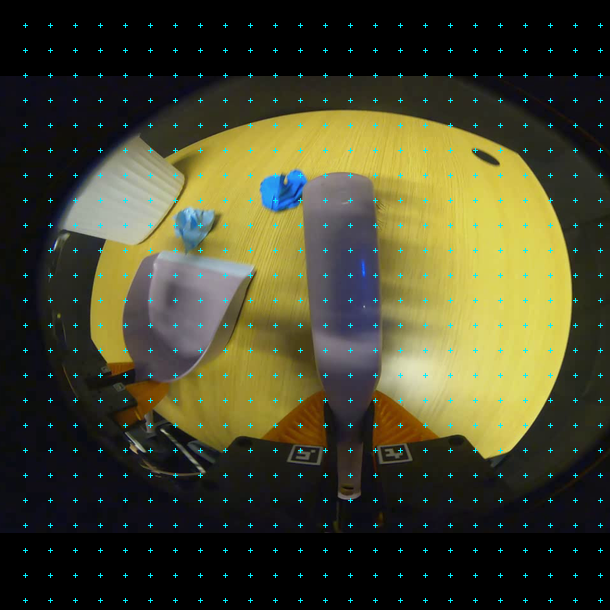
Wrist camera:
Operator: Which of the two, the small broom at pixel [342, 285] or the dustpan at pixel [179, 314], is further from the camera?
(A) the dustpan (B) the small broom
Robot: (A)
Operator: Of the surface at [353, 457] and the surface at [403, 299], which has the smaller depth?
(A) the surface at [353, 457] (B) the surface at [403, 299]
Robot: (A)
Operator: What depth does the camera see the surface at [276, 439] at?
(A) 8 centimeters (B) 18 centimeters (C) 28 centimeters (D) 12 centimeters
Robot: (A)
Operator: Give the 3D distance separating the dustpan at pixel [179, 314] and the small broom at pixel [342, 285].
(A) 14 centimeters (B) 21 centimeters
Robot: (B)
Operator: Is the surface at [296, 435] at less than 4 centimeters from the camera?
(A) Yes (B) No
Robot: (B)
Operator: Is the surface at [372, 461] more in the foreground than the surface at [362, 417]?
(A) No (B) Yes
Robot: (B)
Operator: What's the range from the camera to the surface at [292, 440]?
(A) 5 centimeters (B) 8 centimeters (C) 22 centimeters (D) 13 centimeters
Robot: (B)
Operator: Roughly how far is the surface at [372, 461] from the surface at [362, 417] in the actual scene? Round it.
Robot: 4 centimeters
